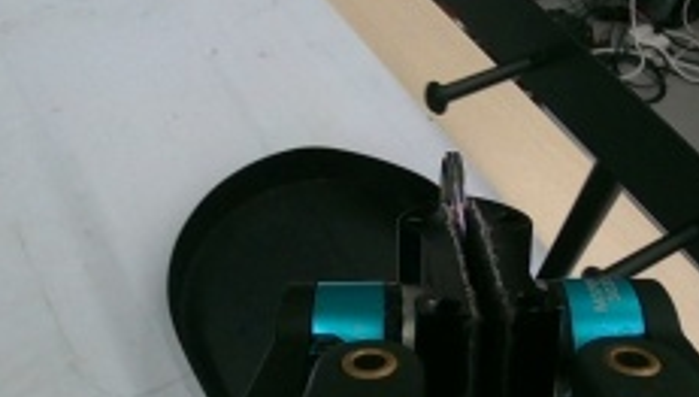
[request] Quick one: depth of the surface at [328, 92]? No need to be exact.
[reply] 17 in
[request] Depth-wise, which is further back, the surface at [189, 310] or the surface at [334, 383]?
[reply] the surface at [189, 310]
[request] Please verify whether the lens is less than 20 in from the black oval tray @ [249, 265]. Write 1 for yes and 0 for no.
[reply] 1
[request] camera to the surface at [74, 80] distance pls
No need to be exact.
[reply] 17 in
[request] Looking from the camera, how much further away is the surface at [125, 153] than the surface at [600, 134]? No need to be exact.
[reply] 8 in
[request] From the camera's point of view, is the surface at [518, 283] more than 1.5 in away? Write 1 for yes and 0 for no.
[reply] 1
